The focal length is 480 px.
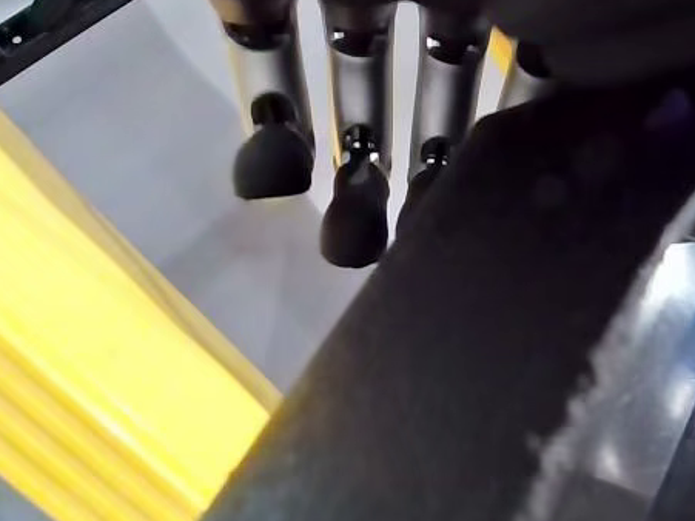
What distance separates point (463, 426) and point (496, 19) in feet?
0.15

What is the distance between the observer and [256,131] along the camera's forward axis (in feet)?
0.42

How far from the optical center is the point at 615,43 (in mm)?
48

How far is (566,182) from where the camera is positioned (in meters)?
0.05

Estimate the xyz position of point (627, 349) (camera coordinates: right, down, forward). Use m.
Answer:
(0.030, 0.009, 0.048)

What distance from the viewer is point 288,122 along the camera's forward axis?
0.13m

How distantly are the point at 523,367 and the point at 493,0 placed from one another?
39 mm

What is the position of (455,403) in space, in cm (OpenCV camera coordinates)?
(1.1, 1.4, 4.7)

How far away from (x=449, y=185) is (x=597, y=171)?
1.7 centimetres

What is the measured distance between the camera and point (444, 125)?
0.448ft

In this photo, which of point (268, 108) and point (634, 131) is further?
point (268, 108)

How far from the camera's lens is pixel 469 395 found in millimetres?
47

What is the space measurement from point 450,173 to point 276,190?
7.7cm

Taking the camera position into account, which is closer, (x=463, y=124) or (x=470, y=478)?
(x=470, y=478)

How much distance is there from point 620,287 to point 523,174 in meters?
0.02

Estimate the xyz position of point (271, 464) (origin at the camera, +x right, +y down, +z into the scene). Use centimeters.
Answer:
(-0.8, 2.2, 5.2)

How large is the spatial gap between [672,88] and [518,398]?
0.04 meters

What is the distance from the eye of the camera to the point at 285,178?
5.18 inches

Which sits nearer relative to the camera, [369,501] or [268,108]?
[369,501]

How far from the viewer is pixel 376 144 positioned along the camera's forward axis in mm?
148

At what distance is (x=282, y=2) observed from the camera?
0.318ft
